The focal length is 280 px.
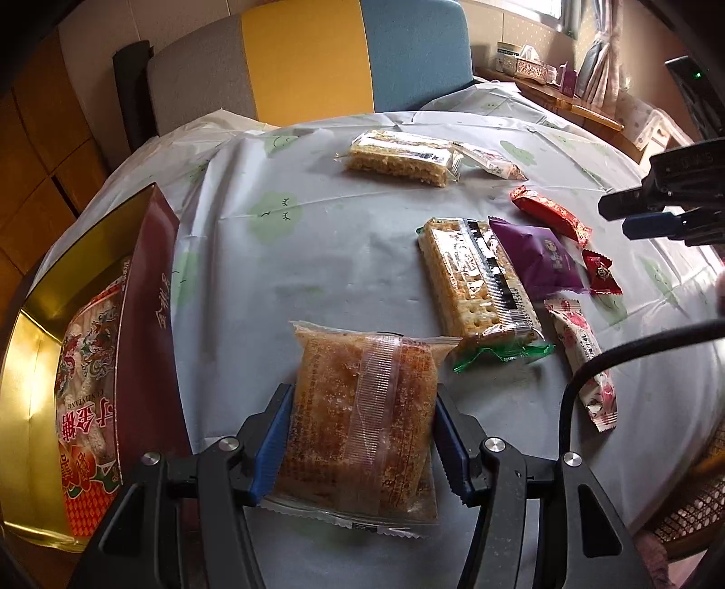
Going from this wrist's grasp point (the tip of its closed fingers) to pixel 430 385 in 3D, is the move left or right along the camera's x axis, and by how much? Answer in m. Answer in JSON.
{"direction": "right", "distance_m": 0.027}

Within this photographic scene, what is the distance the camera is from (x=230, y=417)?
122 mm

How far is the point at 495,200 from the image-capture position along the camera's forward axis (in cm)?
21.3

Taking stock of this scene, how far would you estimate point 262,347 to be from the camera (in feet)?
0.466

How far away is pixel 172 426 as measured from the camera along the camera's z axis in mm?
107

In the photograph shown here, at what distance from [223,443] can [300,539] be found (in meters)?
0.062

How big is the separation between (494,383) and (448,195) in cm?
16.4

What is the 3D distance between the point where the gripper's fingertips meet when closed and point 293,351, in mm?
39

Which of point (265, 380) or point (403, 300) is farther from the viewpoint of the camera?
point (403, 300)

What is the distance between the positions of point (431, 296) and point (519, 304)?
0.051 meters

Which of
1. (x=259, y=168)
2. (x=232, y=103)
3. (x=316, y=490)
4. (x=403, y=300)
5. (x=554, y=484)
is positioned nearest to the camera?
(x=554, y=484)

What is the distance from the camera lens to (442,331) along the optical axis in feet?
0.470

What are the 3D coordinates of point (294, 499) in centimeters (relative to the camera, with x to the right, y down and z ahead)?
(-2.6, 7.4, 9.2)

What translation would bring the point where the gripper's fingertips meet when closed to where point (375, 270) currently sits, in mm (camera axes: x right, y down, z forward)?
(9, -62, 38)

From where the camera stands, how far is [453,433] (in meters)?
0.083

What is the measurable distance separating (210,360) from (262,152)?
25.3cm

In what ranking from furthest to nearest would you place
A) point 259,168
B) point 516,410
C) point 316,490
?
point 259,168
point 516,410
point 316,490

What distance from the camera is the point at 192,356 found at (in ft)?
0.476

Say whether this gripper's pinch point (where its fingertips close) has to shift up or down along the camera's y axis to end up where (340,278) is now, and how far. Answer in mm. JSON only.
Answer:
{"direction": "up", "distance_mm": 57}

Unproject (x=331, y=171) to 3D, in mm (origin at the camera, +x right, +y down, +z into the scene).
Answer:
(-28, -139, 242)

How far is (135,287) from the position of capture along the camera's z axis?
114 millimetres

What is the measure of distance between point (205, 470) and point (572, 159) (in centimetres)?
51.5

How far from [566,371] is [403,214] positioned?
0.516 ft

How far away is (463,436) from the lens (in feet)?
0.262

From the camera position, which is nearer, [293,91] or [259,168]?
[259,168]

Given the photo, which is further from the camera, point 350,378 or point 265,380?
point 265,380

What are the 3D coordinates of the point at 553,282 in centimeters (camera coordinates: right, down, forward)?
(11.5, -2.0, 13.5)
